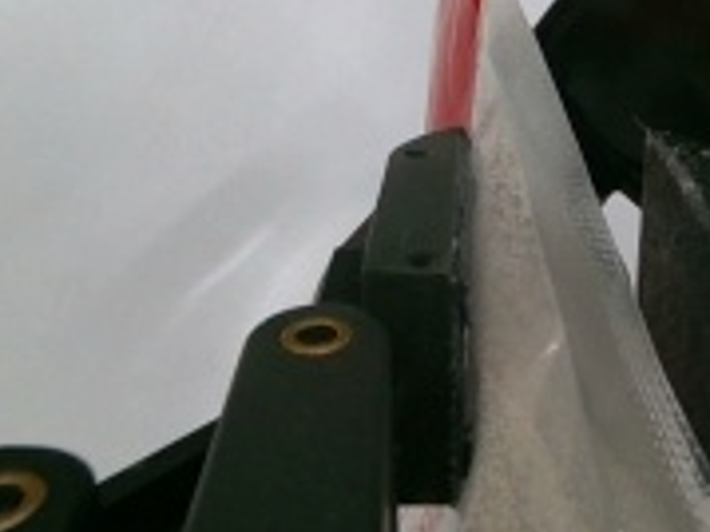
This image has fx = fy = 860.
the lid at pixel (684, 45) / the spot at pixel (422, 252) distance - 13.9 cm
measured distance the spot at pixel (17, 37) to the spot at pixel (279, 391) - 28.0 cm
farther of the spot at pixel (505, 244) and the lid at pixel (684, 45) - the lid at pixel (684, 45)
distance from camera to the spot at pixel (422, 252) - 8.3 cm
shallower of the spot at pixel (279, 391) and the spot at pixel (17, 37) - the spot at pixel (279, 391)
